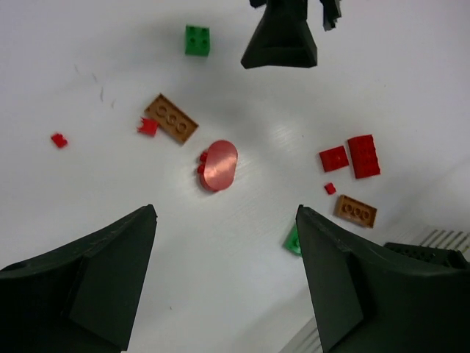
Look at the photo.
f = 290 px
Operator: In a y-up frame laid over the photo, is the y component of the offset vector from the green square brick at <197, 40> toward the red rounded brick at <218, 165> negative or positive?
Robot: negative
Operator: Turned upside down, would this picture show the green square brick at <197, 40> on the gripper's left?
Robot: no
